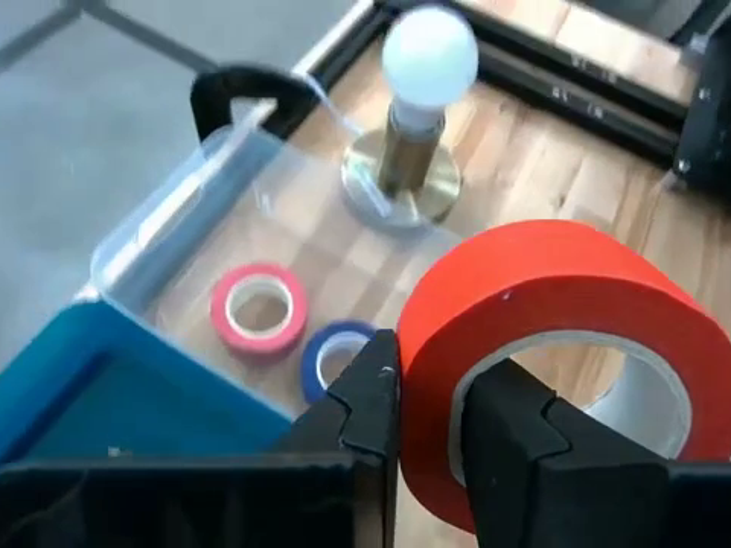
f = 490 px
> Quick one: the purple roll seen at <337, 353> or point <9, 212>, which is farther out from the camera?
Point <9, 212>.
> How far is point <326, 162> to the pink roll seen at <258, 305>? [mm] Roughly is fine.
146 mm.
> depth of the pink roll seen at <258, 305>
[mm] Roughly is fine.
336 mm.
